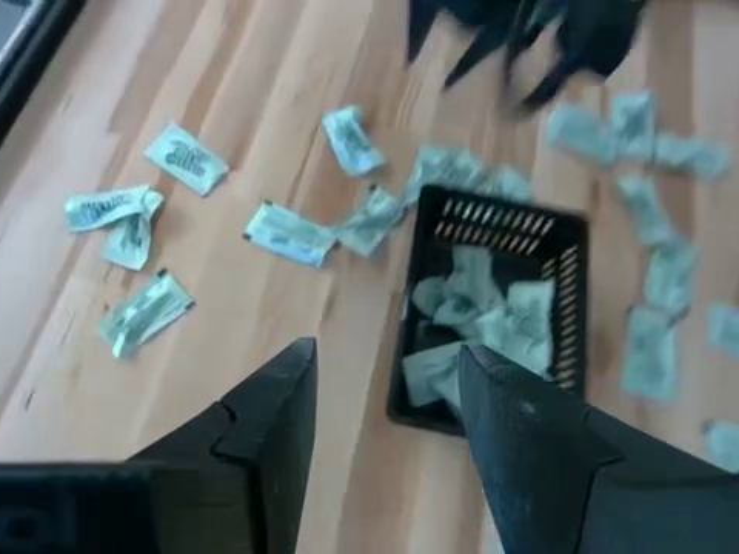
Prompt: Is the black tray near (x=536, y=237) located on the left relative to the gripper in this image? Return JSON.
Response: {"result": false}

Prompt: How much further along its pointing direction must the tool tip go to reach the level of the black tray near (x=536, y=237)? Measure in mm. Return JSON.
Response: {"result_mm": 244}

